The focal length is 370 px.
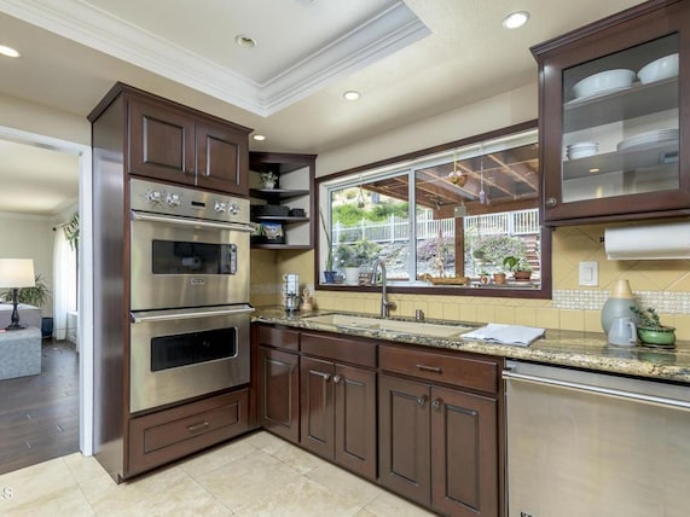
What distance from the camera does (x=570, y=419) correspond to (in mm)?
1382

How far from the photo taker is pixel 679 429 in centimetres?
118

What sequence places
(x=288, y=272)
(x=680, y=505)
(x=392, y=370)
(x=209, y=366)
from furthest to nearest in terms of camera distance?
(x=288, y=272), (x=209, y=366), (x=392, y=370), (x=680, y=505)

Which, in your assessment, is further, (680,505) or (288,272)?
(288,272)

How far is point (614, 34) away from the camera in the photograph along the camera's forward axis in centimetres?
153

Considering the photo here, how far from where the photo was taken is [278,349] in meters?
2.56

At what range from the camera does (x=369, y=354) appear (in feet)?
6.63

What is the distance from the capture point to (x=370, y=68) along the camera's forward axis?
75.4 inches

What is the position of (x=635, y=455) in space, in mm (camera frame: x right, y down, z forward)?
(992, 676, 1251)

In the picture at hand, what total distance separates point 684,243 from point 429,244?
4.58 feet

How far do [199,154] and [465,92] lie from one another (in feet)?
5.65

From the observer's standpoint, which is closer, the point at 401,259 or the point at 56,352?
the point at 401,259

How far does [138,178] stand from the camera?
7.03 feet

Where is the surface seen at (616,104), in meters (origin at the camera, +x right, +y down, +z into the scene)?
(1.18, -0.67, 1.59)

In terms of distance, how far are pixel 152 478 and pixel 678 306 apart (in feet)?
9.43

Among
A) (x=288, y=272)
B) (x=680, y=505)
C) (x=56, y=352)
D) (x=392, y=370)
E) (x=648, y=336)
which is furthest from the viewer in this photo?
(x=56, y=352)

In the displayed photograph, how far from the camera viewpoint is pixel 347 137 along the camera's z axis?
292 cm

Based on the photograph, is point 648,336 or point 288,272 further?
point 288,272

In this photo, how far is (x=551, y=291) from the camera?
78.5 inches

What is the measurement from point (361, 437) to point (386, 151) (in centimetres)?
199

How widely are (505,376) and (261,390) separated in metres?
1.80

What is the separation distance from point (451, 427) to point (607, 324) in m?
0.84

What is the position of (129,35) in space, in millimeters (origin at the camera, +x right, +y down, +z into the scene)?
(-1073, -1111, 1847)
